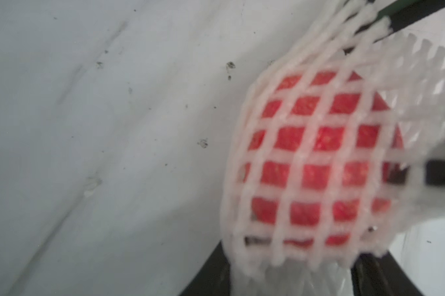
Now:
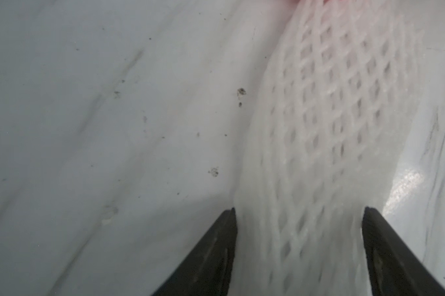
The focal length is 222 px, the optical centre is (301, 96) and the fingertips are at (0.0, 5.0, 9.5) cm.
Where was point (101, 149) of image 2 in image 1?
[83, 119]
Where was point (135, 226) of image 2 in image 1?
[120, 198]
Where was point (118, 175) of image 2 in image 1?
[101, 146]
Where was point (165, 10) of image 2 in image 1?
out of view
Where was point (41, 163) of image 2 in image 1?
[16, 134]
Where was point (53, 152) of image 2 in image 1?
[29, 123]
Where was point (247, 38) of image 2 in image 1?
[235, 13]
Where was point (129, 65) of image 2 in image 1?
[113, 36]
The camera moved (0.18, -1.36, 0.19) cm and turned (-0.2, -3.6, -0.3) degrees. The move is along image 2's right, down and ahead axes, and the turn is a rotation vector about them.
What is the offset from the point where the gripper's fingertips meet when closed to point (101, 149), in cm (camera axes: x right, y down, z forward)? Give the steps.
Same point in image 1: (83, 119)
Lens distortion: small
Corrected for the turn = (83, 119) rotated by (0.2, 3.6, 0.3) degrees = (109, 116)
Disparity in y = 116 − 149 = -33 px
Pixels from centre = 116 − 96 = 20 px
Depth = (focal length × move down − pixels from centre × move ahead) / disparity = (222 × (-1.36) − 20 × 0.19) / (-33) = (-301.92 − 3.8) / (-33) = -305.72 / (-33) = 9.3 cm
Right of the camera = (x − centre x) × depth / focal length = (101 − 301) × 9.3 / 222 = -8.4 cm
Down from the camera = (y − centre y) × depth / focal length = (149 − 96) × 9.3 / 222 = 2.2 cm
From the fingertips = (right, down, depth) − fingertips = (-8.4, 2.2, 9.3) − (0.0, 5.0, 9.5) = (-8.4, -2.8, -0.2) cm
Between the fingers? no
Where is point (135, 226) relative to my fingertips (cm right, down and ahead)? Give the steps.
Same point in image 1: (120, 198)
Lens distortion: small
Corrected for the turn = (120, 198) rotated by (0.2, 3.6, 0.3) degrees = (142, 191)
Disparity in y = 191 − 226 = -35 px
Pixels from centre = 191 − 96 = 95 px
Depth = (focal length × move down − pixels from centre × move ahead) / disparity = (222 × (-1.36) − 95 × 0.19) / (-35) = (-301.92 − 18.05) / (-35) = -319.97 / (-35) = 9.1 cm
Right of the camera ≈ -6.9 cm
Down from the camera ≈ 5.1 cm
From the fingertips = (right, down, depth) − fingertips = (-6.9, 5.1, 9.1) − (0.0, 5.0, 9.5) = (-6.9, 0.1, -0.4) cm
Between the fingers? no
